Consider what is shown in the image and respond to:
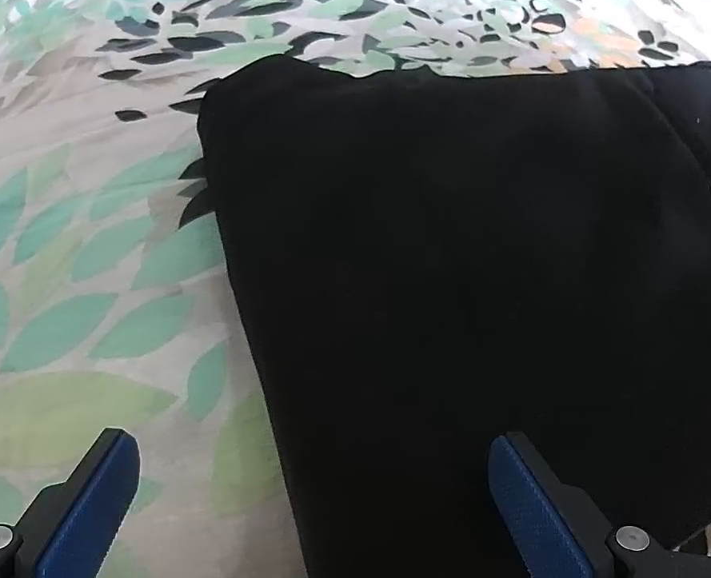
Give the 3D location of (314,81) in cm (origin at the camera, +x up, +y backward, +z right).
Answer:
(9.4, -21.0, -1.7)

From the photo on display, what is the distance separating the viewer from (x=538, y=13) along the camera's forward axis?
35.0 cm

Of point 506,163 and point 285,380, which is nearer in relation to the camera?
point 285,380

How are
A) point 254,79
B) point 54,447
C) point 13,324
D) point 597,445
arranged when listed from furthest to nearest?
1. point 254,79
2. point 13,324
3. point 54,447
4. point 597,445

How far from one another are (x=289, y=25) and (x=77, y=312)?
25.0cm

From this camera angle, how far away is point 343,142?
187mm

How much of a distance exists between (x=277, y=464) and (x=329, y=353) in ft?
0.140

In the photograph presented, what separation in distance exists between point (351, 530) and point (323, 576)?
0.049ft

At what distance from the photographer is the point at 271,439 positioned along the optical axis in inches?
6.26

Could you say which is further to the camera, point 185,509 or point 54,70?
point 54,70

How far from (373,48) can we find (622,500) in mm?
294

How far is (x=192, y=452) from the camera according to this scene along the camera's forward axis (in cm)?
15.4

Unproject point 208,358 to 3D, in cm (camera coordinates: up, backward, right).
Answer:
(-2.6, -17.4, -5.4)

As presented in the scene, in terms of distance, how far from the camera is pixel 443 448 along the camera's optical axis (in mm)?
128

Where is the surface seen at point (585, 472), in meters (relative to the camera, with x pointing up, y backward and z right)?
(-0.051, -0.123, 0.067)

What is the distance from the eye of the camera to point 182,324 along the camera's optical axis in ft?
0.594

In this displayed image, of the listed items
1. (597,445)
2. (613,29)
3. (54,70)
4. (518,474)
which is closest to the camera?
(518,474)

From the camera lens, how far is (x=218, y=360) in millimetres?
174

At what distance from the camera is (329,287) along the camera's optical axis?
0.157m

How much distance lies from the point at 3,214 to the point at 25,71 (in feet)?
0.529

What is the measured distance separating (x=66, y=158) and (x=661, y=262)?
0.939 ft

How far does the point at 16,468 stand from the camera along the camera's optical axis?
0.142 meters

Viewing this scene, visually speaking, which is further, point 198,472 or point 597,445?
point 198,472
